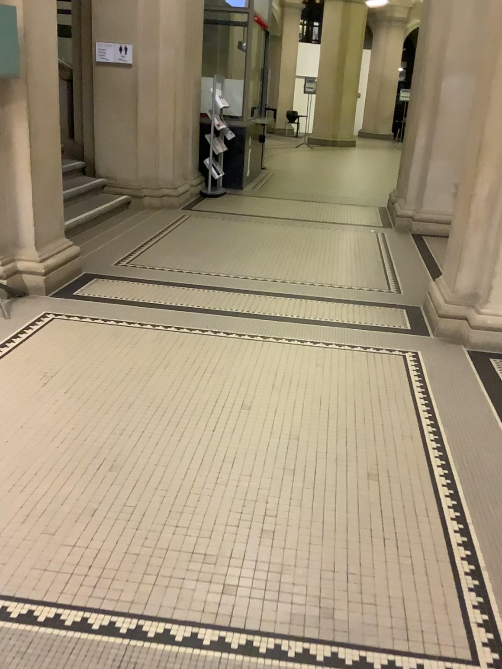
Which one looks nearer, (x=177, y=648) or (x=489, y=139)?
(x=177, y=648)

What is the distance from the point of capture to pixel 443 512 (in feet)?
8.51

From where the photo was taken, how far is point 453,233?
4.70 metres

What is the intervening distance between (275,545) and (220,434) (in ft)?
2.70

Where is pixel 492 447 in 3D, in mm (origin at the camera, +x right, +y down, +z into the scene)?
(1110, 520, 3121)

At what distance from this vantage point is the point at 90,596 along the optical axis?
6.75ft

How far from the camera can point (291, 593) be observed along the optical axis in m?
2.13

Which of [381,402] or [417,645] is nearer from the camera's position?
[417,645]

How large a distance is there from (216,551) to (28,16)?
3.63 meters

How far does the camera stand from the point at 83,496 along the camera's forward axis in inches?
101

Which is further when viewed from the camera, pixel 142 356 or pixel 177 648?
pixel 142 356

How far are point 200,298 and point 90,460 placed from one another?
91.7 inches

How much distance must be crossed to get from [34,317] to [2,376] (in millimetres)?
963

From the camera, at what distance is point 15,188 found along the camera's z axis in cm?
471

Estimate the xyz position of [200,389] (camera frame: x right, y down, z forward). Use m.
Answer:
(-0.26, 0.28, 3.54)

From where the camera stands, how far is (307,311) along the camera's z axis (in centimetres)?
486

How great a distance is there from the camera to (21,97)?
4544 mm

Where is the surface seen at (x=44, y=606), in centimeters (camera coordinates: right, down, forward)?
(-61, 80, 201)

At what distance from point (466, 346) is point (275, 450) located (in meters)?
1.96

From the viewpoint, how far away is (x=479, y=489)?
2761mm

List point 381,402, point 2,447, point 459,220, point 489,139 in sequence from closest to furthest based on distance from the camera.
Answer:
point 2,447
point 381,402
point 489,139
point 459,220

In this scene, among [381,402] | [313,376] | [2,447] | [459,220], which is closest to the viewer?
[2,447]

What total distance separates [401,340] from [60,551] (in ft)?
9.16
